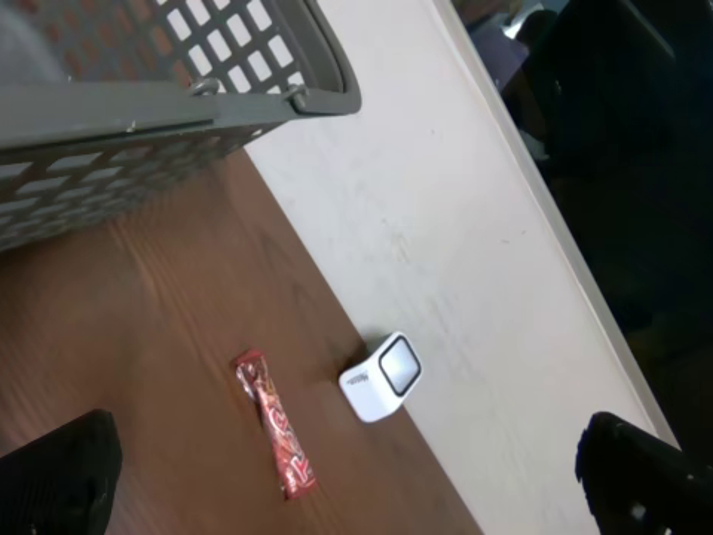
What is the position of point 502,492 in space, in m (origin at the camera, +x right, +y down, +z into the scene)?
(0.268, 0.413, 0.886)

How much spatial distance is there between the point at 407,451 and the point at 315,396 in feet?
0.82

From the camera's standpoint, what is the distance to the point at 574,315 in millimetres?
757

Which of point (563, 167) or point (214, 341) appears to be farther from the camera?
point (563, 167)

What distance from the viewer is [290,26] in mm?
407

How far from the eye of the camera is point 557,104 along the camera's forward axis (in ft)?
2.35

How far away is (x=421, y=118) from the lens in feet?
2.34

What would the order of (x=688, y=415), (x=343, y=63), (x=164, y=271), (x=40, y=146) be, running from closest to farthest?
(x=40, y=146) < (x=343, y=63) < (x=164, y=271) < (x=688, y=415)

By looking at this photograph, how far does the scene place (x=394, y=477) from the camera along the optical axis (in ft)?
2.39

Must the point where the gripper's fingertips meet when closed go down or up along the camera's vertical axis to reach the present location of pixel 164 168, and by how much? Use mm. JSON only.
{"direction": "up", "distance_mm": 99}

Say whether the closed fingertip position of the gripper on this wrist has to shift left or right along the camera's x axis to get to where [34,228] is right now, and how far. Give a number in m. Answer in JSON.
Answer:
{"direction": "left", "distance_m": 0.201}

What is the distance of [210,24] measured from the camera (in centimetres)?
41.9

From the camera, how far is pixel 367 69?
706mm

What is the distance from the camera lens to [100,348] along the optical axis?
16.10 inches

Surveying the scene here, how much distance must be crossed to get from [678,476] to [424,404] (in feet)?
2.71

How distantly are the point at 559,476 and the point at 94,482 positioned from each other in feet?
3.02

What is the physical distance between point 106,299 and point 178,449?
5.98 inches

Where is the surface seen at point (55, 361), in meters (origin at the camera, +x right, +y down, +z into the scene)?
(-0.236, 0.074, 0.371)

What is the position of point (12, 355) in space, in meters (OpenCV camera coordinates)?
(-0.253, 0.065, 0.346)

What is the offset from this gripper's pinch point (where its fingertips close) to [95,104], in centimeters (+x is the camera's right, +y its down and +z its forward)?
(-7.0, -7.9, 3.8)

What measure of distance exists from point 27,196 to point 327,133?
56.6 cm

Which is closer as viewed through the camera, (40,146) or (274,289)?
(40,146)

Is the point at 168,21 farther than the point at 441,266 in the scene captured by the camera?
No

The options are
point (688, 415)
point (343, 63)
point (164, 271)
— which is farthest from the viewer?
point (688, 415)

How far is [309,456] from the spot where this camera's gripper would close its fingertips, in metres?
0.53

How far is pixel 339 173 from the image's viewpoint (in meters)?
0.76

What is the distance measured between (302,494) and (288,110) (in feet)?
1.45
